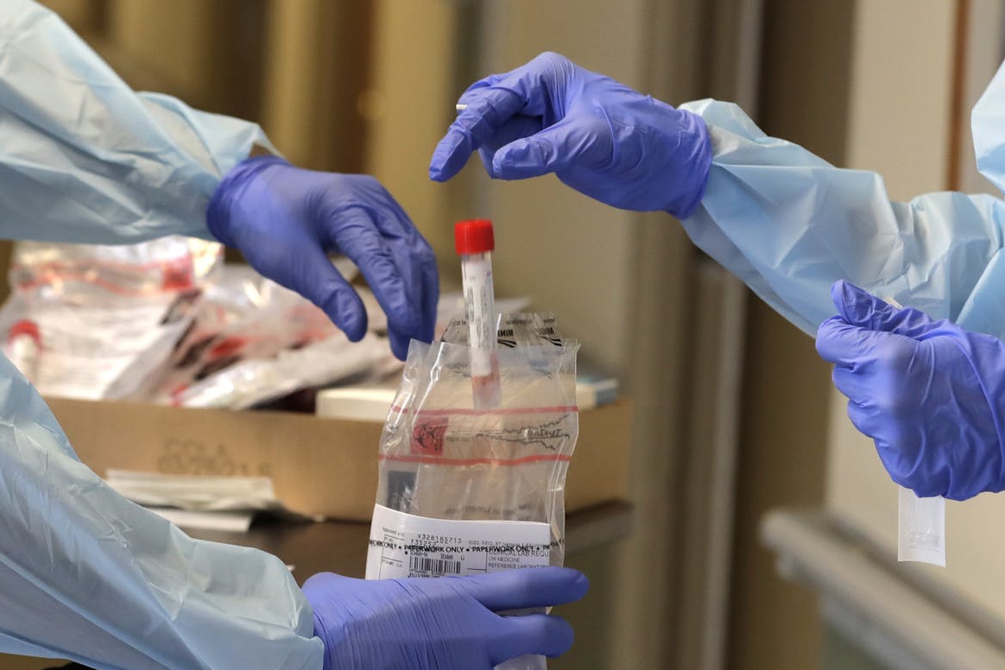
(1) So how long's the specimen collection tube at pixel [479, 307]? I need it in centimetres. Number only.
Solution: 11.1
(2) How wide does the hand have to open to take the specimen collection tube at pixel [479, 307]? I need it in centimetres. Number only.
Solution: 1.6
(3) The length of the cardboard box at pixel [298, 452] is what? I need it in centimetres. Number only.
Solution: 40.1
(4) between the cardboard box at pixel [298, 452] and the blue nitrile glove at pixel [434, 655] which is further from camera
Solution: cardboard box
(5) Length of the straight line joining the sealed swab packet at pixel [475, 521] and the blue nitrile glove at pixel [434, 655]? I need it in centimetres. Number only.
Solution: 8.5
